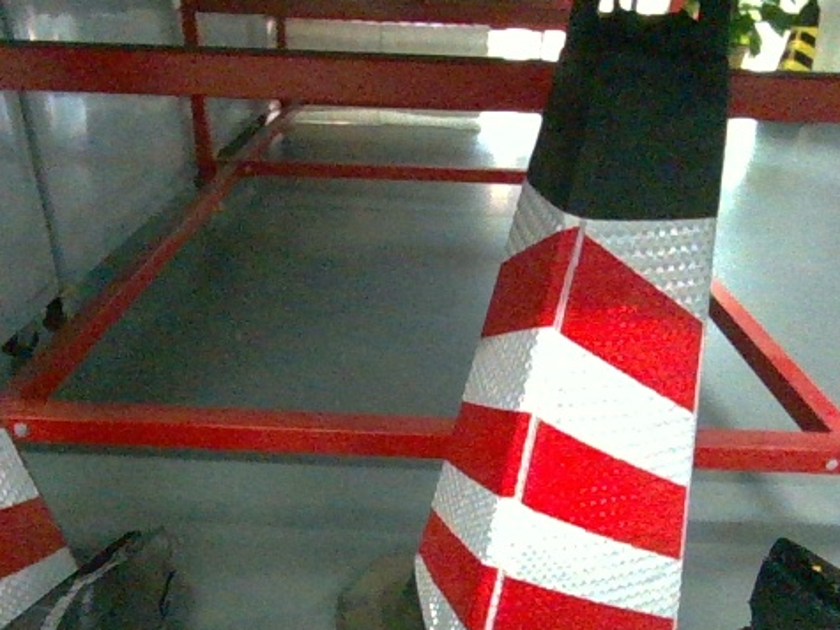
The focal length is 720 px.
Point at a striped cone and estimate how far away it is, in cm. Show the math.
Position in the image: (550, 551)
Edges: (483, 330), (701, 351)
Span in pixels = sqrt((701 - 483)^2 + (351 - 330)^2) = 219 px
Real span ≈ 15.9 cm
Depth = focal length * real span / span in pixels = 720 * 15.9 / 219 = 52.3 cm
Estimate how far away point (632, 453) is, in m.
0.517
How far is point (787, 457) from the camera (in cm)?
88.4
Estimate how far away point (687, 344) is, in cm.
48.7
